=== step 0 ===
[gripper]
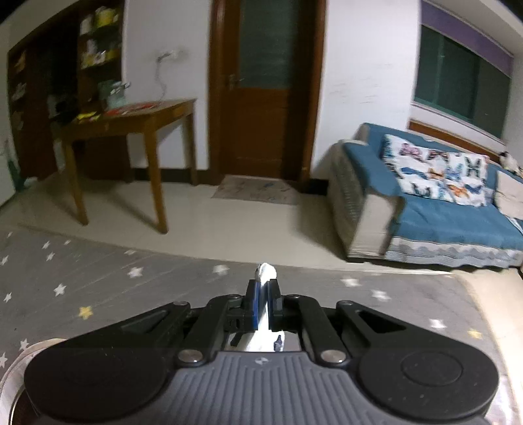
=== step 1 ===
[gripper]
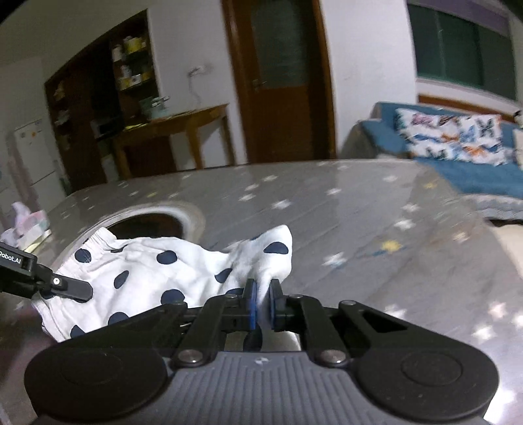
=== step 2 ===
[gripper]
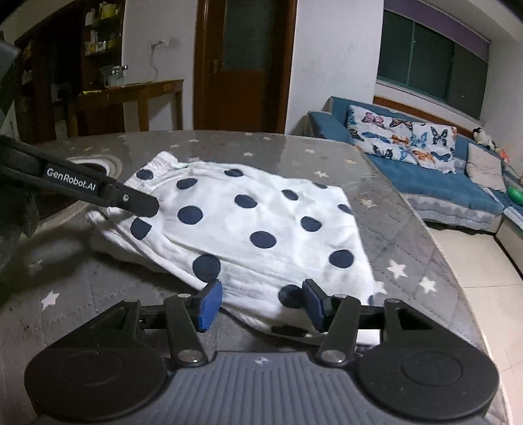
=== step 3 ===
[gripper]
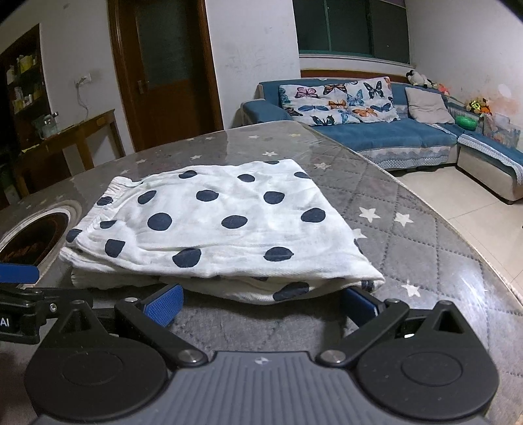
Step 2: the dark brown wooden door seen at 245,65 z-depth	1.98 m.
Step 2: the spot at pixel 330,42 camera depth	1.58 m.
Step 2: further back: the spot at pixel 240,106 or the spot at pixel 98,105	The spot at pixel 240,106.
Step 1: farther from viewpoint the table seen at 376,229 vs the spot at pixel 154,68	The spot at pixel 154,68.
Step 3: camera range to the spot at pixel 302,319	0.15 m.
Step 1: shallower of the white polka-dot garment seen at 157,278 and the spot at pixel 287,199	The white polka-dot garment seen at 157,278.
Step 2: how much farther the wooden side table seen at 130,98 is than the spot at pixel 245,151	0.84 m.
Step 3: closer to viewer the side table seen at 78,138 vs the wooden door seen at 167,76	The side table.
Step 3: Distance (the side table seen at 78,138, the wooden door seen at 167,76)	1.17 m.
